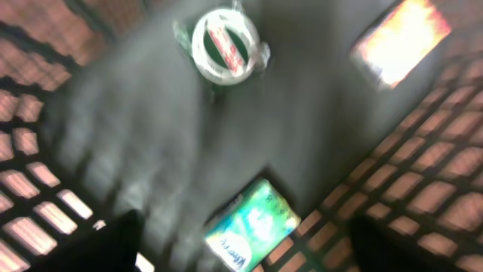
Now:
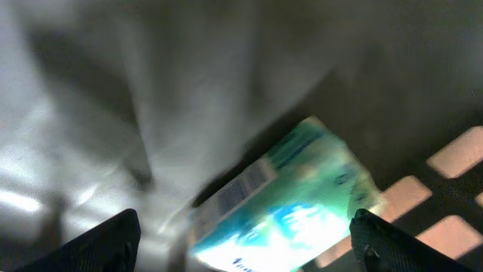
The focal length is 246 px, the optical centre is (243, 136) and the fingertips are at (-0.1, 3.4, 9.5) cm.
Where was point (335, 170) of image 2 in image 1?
[266, 193]
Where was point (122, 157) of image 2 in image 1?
[177, 193]
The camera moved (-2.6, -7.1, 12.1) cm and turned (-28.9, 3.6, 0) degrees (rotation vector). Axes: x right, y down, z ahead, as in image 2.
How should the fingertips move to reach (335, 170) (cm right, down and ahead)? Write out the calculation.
In image 1: (266, 193)
Lens distortion: small
Without the rotation = (266, 193) rotated by (28.9, -3.6, 0) degrees = (250, 66)
Shift in y = 66 - 170 = -104 px
Pixels from centre = 66 - 136 = -70 px
Depth = (focal length * move down - pixels from centre * move ahead) / shift = (246 * (-7.1) - (-70) * 12.1) / (-104) = (-1746.6 - (-847)) / (-104) = -899.6 / (-104) = 8.7 cm
Right of the camera = (x - centre x) * depth / focal length = (335 - 243) * 8.7 / 246 = 3.3 cm
Down from the camera = (y - centre y) * depth / focal length = (170 - 136) * 8.7 / 246 = 1.2 cm
Offset = (right, down, depth) - fingertips = (3.3, 1.2, 8.7) - (-0.1, 3.4, 9.5) = (3.4, -2.2, -0.8) cm
Between the fingers? no
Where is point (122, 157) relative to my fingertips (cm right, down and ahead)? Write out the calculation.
In image 1: (177, 193)
Lens distortion: small
Without the rotation = (177, 193) rotated by (28.9, -3.6, 0) degrees = (159, 66)
Shift in y = 66 - 157 = -91 px
Pixels from centre = 66 - 136 = -70 px
Depth = (focal length * move down - pixels from centre * move ahead) / shift = (246 * (-7.1) - (-70) * 12.1) / (-91) = (-1746.6 - (-847)) / (-91) = -899.6 / (-91) = 9.9 cm
Right of the camera = (x - centre x) * depth / focal length = (122 - 243) * 9.9 / 246 = -4.9 cm
Down from the camera = (y - centre y) * depth / focal length = (157 - 136) * 9.9 / 246 = 0.8 cm
Offset = (right, down, depth) - fingertips = (-4.9, 0.8, 9.9) - (-0.1, 3.4, 9.5) = (-4.8, -2.6, 0.4) cm
Between the fingers? no
